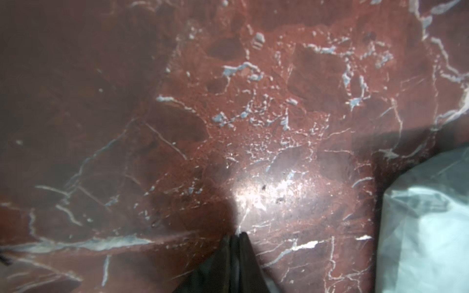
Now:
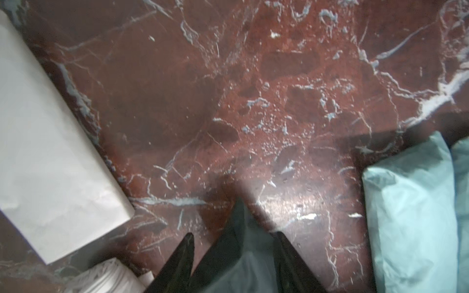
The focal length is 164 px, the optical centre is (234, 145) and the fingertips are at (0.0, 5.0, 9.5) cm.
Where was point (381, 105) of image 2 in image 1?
[421, 89]
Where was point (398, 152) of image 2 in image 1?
[428, 157]
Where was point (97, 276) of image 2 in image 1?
out of view
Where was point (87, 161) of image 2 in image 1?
out of view
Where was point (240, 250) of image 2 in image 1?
out of view
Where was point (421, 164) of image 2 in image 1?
out of view
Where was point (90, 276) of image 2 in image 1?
out of view
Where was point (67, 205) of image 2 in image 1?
out of view
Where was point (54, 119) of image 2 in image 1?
out of view
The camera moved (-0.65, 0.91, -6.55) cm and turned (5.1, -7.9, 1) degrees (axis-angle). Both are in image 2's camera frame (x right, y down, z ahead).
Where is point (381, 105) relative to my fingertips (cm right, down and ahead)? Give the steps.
In image 1: (421, 89)
Lens distortion: small
Corrected for the turn = (421, 89) rotated by (-5.1, 7.9, -1) degrees = (474, 92)
Disparity in x = 474 − 381 = 93 px
Pixels from centre = 474 − 234 = 240 px
Depth = (focal length × move right − pixels from centre × move ahead) ÷ disparity = (164 × (-0.65) − 240 × (-6.55)) ÷ 93 = (-106.6 − (-1572)) ÷ 93 = 1465.4 ÷ 93 = 15.8 cm
Right of the camera = (x − centre x) × depth ÷ focal length = (381 − 234) × 15.8 ÷ 164 = 14.2 cm
Down from the camera = (y − centre y) × depth ÷ focal length = (105 − 145) × 15.8 ÷ 164 = -3.9 cm
From the fingertips = (right, down, depth) − fingertips = (14.2, -3.9, 15.8) − (0.0, 5.0, 9.5) = (14.2, -8.9, 6.3) cm
Would the fingertips close on that exact spot? no
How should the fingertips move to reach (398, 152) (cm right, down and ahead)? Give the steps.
In image 1: (428, 157)
Lens distortion: small
Corrected for the turn = (428, 157) rotated by (-5.1, 7.9, -1) degrees = (497, 172)
Disparity in x = 497 − 398 = 99 px
Pixels from centre = 497 − 234 = 263 px
Depth = (focal length × move right − pixels from centre × move ahead) ÷ disparity = (164 × (-0.65) − 263 × (-6.55)) ÷ 99 = (-106.6 − (-1722.65)) ÷ 99 = 1616.05 ÷ 99 = 16.3 cm
Right of the camera = (x − centre x) × depth ÷ focal length = (398 − 234) × 16.3 ÷ 164 = 16.3 cm
Down from the camera = (y − centre y) × depth ÷ focal length = (152 − 145) × 16.3 ÷ 164 = 0.7 cm
From the fingertips = (right, down, depth) − fingertips = (16.3, 0.7, 16.3) − (0.0, 5.0, 9.5) = (16.3, -4.3, 6.8) cm
Would the fingertips close on that exact spot? no
